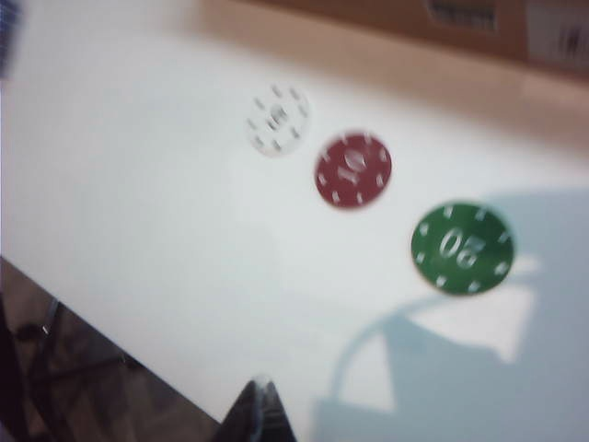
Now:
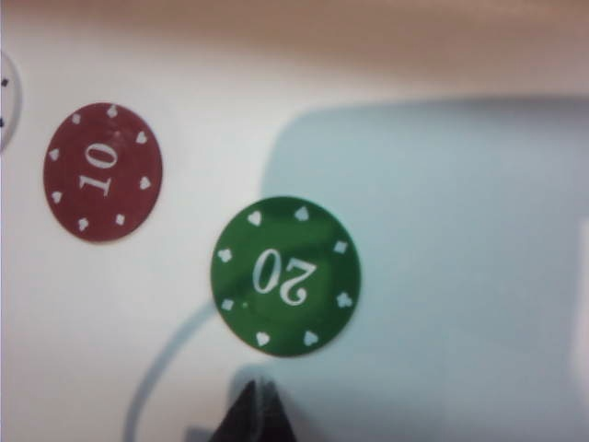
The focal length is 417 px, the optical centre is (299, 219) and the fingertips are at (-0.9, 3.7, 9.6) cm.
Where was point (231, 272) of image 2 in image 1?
[426, 241]
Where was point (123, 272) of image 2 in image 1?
[353, 228]
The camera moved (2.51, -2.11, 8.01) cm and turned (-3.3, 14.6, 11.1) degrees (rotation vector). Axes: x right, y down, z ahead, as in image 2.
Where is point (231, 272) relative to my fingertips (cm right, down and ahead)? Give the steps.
Same point in image 1: (426, 241)
Lens distortion: small
With the camera's turn undone = (426, 241) rotated by (3.3, -14.6, -11.1) degrees = (316, 203)
Parallax in x = 316 - 231 = 85 px
Pixels from centre = 316 - 299 = 17 px
Depth = (focal length × move right - pixels from centre × move ahead) / parallax = (417 × 2.51 - 17 × 8.01) / 85 = (1046.67 - 136.17) / 85 = 910.5 / 85 = 10.7 cm
Right of the camera = (x - centre x) × depth / focal length = (231 - 299) × 10.7 / 417 = -1.7 cm
Down from the camera = (y - centre y) × depth / focal length = (272 - 219) × 10.7 / 417 = 1.4 cm
Offset = (right, down, depth) - fingertips = (-1.7, 1.4, 10.7) - (-0.9, 3.7, 9.6) = (-0.8, -2.3, 1.1) cm
Is that point where the fingertips would close? no
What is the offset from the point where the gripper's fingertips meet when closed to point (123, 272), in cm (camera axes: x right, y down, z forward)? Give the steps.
Same point in image 1: (353, 228)
Lens distortion: small
With the camera's turn undone = (353, 228) rotated by (3.3, -14.6, -11.1) degrees = (245, 204)
Parallax in x = 245 - 123 = 122 px
Pixels from centre = 245 - 299 = -54 px
Depth = (focal length × move right - pixels from centre × move ahead) / parallax = (417 × 2.51 - (-54) × 8.01) / 122 = (1046.67 - (-432.54)) / 122 = 1479.21 / 122 = 12.1 cm
Right of the camera = (x - centre x) × depth / focal length = (123 - 299) × 12.1 / 417 = -5.1 cm
Down from the camera = (y - centre y) × depth / focal length = (272 - 219) × 12.1 / 417 = 1.5 cm
Offset = (right, down, depth) - fingertips = (-5.1, 1.5, 12.1) - (-0.9, 3.7, 9.6) = (-4.2, -2.2, 2.5) cm
Is that point where the fingertips would close? no
